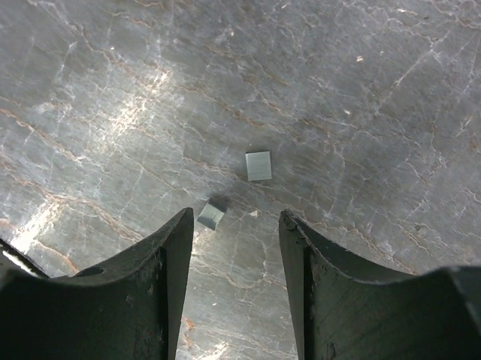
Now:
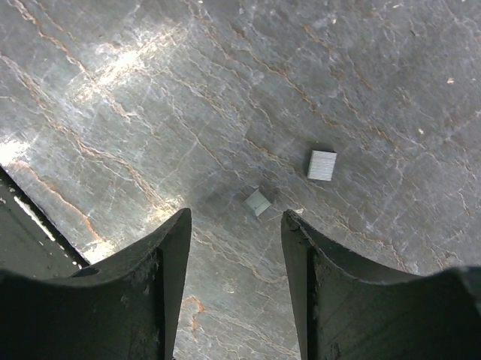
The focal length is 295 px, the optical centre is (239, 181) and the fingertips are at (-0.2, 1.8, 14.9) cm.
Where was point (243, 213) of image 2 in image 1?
[202, 226]
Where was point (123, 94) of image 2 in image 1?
[70, 142]
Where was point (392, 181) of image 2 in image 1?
[335, 165]
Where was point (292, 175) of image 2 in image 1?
[236, 180]
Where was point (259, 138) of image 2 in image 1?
[196, 153]
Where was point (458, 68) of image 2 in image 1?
[362, 46]
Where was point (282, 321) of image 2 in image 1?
[271, 325]
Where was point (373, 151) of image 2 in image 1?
[306, 141]
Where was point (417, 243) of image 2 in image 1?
[381, 221]
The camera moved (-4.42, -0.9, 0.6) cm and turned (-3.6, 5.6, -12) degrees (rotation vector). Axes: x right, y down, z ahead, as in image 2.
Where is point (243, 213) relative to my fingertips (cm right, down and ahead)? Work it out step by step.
In image 1: (202, 226)
Lens distortion: small
With the camera's turn undone = (202, 226) rotated by (3.6, -5.6, 12) degrees = (166, 196)
Disparity in x = 166 - 243 = -77 px
Pixels from centre = 166 - 239 = -73 px
Depth = (focal length · move right - pixels from centre · move ahead) / disparity = (295 · (-4.42) - (-73) · 0.6) / (-77) = (-1303.9 - (-43.8)) / (-77) = -1260.1 / (-77) = 16.4 cm
Right of the camera = (x - centre x) · depth / focal length = (243 - 239) · 16.4 / 295 = 0.2 cm
Down from the camera = (y - centre y) · depth / focal length = (213 - 181) · 16.4 / 295 = 1.8 cm
From the fingertips = (right, down, depth) - fingertips = (0.2, 1.8, 16.4) - (-0.2, 1.8, 14.9) = (0.4, 0.0, 1.5) cm
Would the fingertips close on that exact spot? maybe
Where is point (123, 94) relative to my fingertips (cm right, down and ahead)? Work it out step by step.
In image 1: (70, 142)
Lens distortion: small
With the camera's turn undone = (70, 142) rotated by (3.6, -5.6, 12) degrees = (42, 80)
Disparity in x = 42 - 123 = -81 px
Pixels from centre = 42 - 239 = -197 px
Depth = (focal length · move right - pixels from centre · move ahead) / disparity = (295 · (-4.42) - (-197) · 0.6) / (-81) = (-1303.9 - (-118.2)) / (-81) = -1185.7 / (-81) = 14.6 cm
Right of the camera = (x - centre x) · depth / focal length = (123 - 239) · 14.6 / 295 = -5.7 cm
Down from the camera = (y - centre y) · depth / focal length = (94 - 181) · 14.6 / 295 = -4.3 cm
From the fingertips = (right, down, depth) - fingertips = (-5.7, -4.3, 14.6) - (-0.2, 1.8, 14.9) = (-5.5, -6.1, -0.3) cm
Would the fingertips close on that exact spot? no
